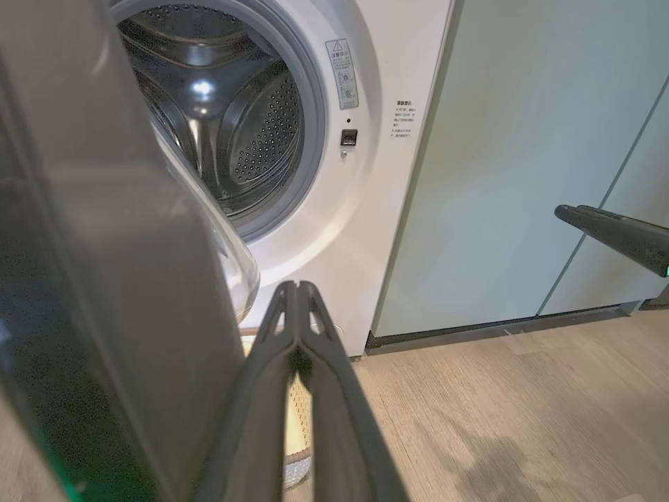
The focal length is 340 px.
**Question:** Which is the more faraway one, the spot at 304,180 or the spot at 335,305?
(A) the spot at 304,180
(B) the spot at 335,305
**Answer:** B

**Question:** Who's farther from the camera here, the spot at 481,273 or the spot at 616,85?
(A) the spot at 481,273
(B) the spot at 616,85
**Answer:** A

**Question:** distance the spot at 421,150 and the spot at 481,273
(A) 1.4 inches
(B) 2.9 inches
(C) 6.0 inches
(D) 12.2 inches
**Answer:** D

**Question:** Tell me the distance from the viewpoint to the spot at 635,110.
(A) 11.6 inches
(B) 21.8 inches
**Answer:** B

